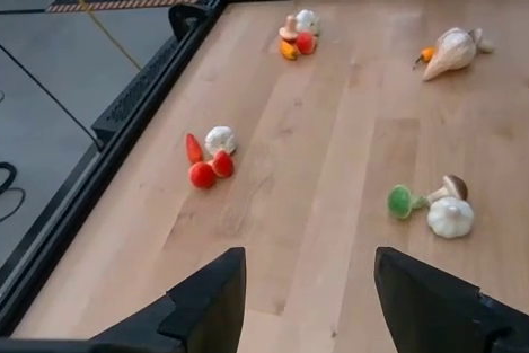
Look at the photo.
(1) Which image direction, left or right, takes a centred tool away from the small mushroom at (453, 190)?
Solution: Left
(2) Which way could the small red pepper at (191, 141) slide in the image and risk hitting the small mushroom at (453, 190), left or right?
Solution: Right
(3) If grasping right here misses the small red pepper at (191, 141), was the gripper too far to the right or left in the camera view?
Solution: Right
